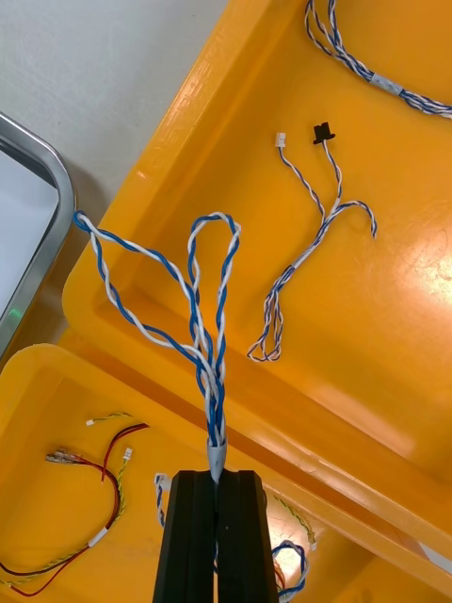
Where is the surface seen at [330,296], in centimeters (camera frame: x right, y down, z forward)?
(7.7, -0.3, 25.7)

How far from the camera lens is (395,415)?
0.279 metres

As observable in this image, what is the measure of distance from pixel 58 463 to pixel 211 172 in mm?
249

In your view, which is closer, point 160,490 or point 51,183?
point 51,183

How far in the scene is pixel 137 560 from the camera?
0.320 metres

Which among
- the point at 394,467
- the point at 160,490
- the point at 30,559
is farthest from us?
the point at 30,559

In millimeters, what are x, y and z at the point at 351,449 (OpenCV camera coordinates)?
(90, 100, 250)

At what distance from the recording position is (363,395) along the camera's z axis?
0.276m

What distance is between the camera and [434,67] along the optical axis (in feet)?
0.721

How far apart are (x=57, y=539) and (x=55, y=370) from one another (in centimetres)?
20.4

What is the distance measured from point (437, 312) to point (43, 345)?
25.5 cm

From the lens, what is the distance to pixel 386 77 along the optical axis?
22.2 centimetres

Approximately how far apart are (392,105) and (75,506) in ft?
1.239

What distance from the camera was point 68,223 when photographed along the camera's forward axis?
0.223m

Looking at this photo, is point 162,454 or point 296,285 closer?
point 296,285

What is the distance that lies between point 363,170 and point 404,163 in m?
0.026

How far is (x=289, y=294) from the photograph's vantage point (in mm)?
258

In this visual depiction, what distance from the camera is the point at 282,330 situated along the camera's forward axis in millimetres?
264

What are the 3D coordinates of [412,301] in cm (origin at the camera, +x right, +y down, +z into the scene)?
(13.5, 0.1, 25.6)

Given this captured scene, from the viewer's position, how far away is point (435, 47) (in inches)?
8.56

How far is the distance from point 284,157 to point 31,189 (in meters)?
0.167

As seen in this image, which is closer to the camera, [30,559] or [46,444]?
[46,444]

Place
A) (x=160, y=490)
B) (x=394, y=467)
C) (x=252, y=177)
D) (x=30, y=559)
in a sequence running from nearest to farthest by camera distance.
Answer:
(x=252, y=177), (x=394, y=467), (x=160, y=490), (x=30, y=559)
